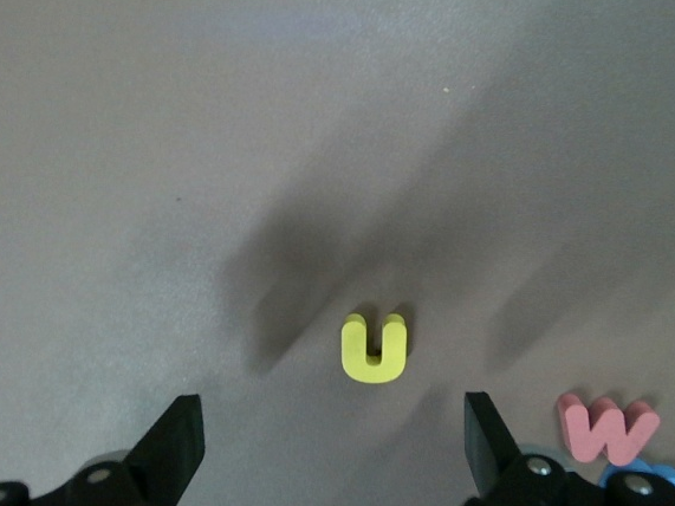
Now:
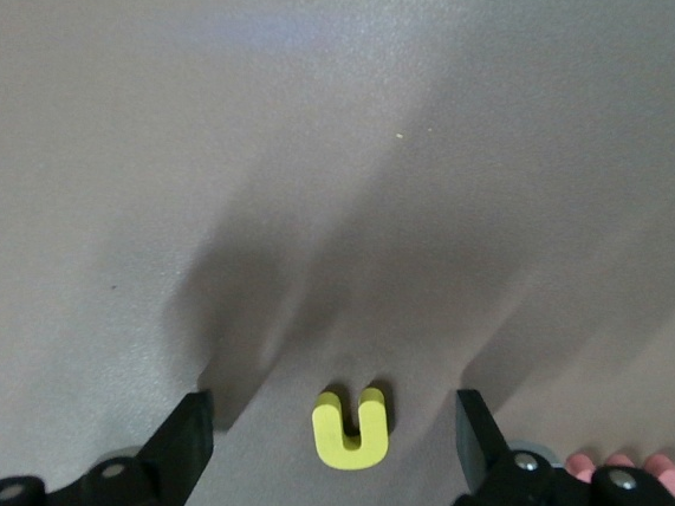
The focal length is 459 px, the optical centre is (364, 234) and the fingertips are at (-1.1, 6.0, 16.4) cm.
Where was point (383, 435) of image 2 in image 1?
[402, 354]
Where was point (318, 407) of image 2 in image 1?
[348, 323]
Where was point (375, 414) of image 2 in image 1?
[396, 333]
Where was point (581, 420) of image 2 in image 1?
[576, 363]
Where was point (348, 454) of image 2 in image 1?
[368, 368]
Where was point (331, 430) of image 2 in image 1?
[356, 345]
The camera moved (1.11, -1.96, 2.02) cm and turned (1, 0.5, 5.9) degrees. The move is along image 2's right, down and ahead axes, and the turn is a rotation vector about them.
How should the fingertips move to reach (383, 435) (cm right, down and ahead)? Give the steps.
Same point in image 1: (402, 354)
Lens distortion: small
Without the rotation = (402, 354) rotated by (-1, -0.5, -5.9) degrees = (411, 358)
Parallax in y = 358 - 435 = -77 px
Pixels from centre = 358 - 234 = 124 px
Depth = (focal length * move down - pixels from centre * move ahead) / parallax = (459 * (-1.96) - 124 * 2.02) / (-77) = (-899.64 - 250.48) / (-77) = -1150.12 / (-77) = 14.9 cm
Right of the camera = (x - centre x) * depth / focal length = (383 - 364) * 14.9 / 459 = 0.6 cm
Down from the camera = (y - centre y) * depth / focal length = (435 - 234) * 14.9 / 459 = 6.5 cm
Offset = (right, down, depth) - fingertips = (0.6, 6.5, 14.9) - (-1.1, 6.0, 16.4) = (1.7, 0.5, -1.5) cm
If I closed now, would that point be between the fingertips? yes
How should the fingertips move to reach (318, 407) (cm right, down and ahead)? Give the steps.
Same point in image 1: (348, 323)
Lens distortion: small
Without the rotation = (348, 323) rotated by (-1, -0.5, -5.9) degrees = (354, 333)
Parallax in y = 333 - 407 = -74 px
Pixels from centre = 333 - 234 = 99 px
Depth = (focal length * move down - pixels from centre * move ahead) / parallax = (459 * (-1.96) - 99 * 2.02) / (-74) = (-899.64 - 199.98) / (-74) = -1099.62 / (-74) = 14.9 cm
Right of the camera = (x - centre x) * depth / focal length = (318 - 364) * 14.9 / 459 = -1.5 cm
Down from the camera = (y - centre y) * depth / focal length = (407 - 234) * 14.9 / 459 = 5.6 cm
Offset = (right, down, depth) - fingertips = (-1.5, 5.6, 14.9) - (-1.1, 6.0, 16.4) = (-0.4, -0.4, -1.5) cm
If I closed now, would that point be between the fingertips? yes
